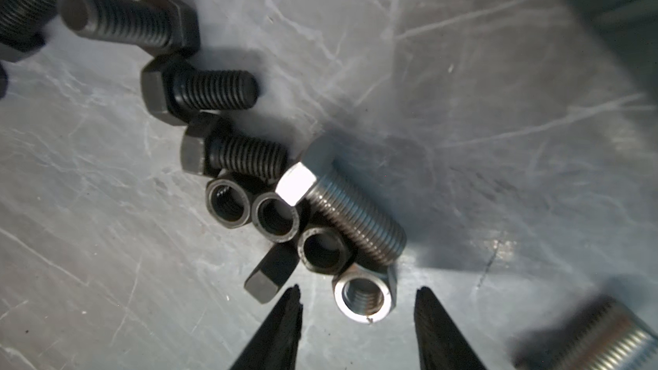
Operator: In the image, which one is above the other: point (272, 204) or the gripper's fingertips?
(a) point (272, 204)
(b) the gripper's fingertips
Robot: a
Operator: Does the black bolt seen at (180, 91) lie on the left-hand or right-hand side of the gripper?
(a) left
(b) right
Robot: a
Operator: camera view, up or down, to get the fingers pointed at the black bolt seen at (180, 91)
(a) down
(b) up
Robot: b
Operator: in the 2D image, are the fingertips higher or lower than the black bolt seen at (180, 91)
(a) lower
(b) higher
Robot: a
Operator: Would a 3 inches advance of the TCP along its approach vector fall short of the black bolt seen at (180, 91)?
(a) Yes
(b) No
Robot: b
